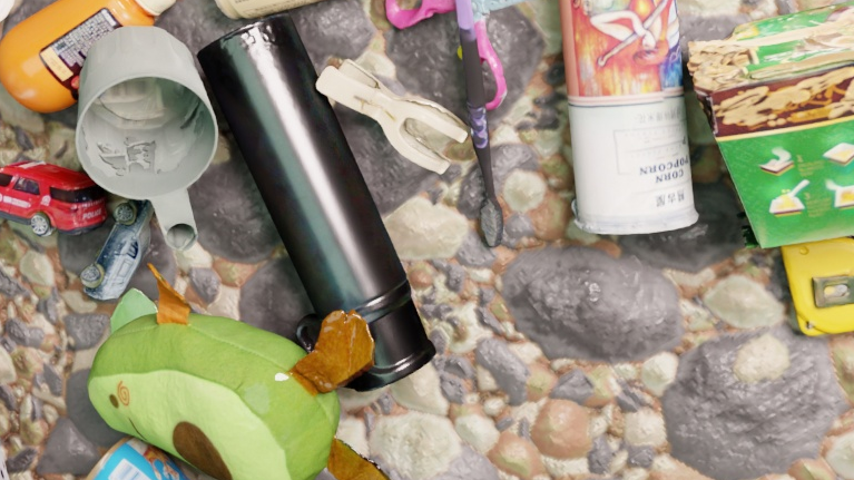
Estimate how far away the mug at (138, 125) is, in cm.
66.6
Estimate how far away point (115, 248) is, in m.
0.71
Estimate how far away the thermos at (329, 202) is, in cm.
67.0
